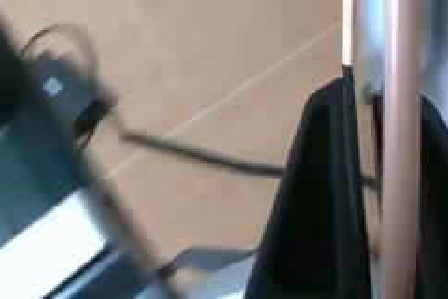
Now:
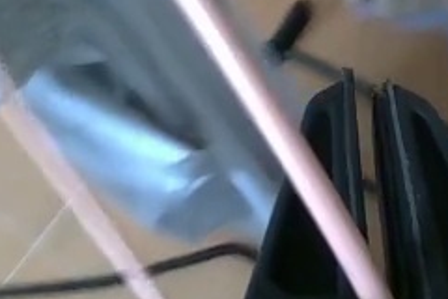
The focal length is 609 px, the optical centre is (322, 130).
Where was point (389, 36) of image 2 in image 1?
out of view
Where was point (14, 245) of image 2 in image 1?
[183, 109]
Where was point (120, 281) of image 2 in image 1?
[266, 173]
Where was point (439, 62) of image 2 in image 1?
out of view
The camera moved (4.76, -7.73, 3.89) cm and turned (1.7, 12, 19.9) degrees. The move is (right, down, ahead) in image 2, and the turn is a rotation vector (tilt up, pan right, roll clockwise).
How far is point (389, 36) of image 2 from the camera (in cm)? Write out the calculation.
Match in image 1: out of view, so can't triangulate
Estimated depth ~ 115.2 cm
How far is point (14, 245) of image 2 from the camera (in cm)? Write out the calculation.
Match in image 1: (183, 109)
Lens distortion: small
With the camera's turn undone = (183, 109) rotated by (-1.7, -12, -19.9) degrees = (47, 201)
Shift in y = 201 - 245 = -44 px
Pixels from centre = 201 - 130 = 71 px
Depth = (focal length * move down - pixels from centre * move ahead) / shift = (609 * (-7.73) - 71 * 3.89) / (-44) = (-4707.57 - 276.19) / (-44) = -4983.76 / (-44) = 113.3 cm
